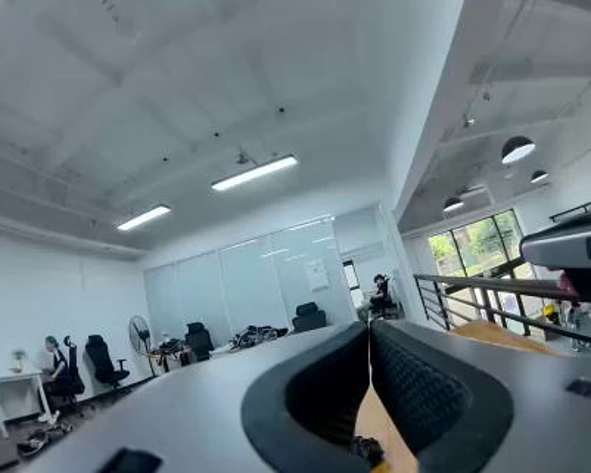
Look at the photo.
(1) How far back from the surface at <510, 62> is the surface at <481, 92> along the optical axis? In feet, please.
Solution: Approximately 2.1 feet.
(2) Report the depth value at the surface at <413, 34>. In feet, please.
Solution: Its depth is about 3.1 feet.
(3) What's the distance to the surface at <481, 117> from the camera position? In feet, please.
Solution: About 9.8 feet from the camera.
